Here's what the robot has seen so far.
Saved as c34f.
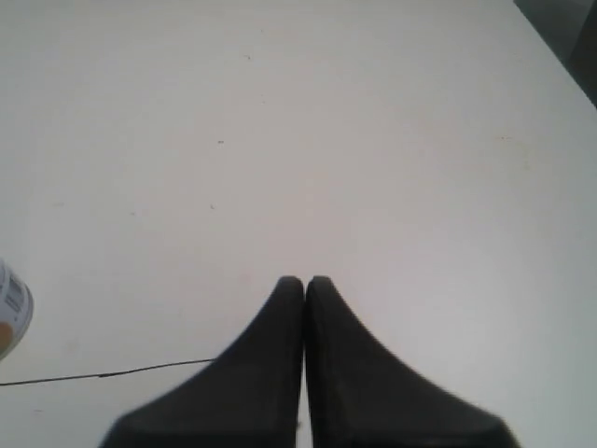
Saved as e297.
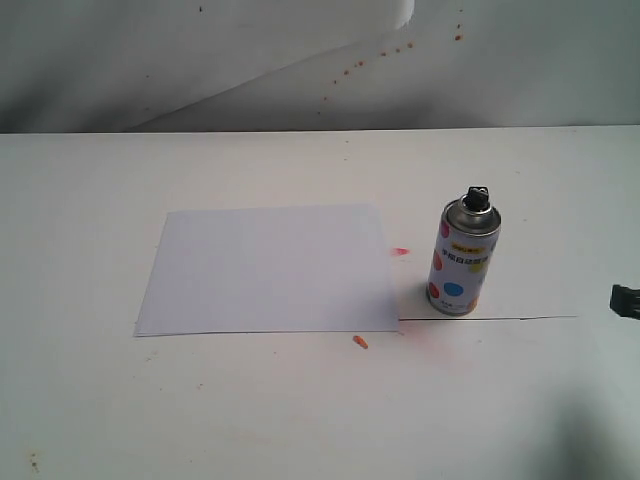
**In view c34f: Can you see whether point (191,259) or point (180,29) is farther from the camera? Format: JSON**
{"value": "point (180,29)"}

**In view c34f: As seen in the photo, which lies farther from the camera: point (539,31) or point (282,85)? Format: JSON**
{"value": "point (539,31)"}

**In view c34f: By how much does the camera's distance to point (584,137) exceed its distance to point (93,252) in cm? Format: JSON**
{"value_cm": 7.7}

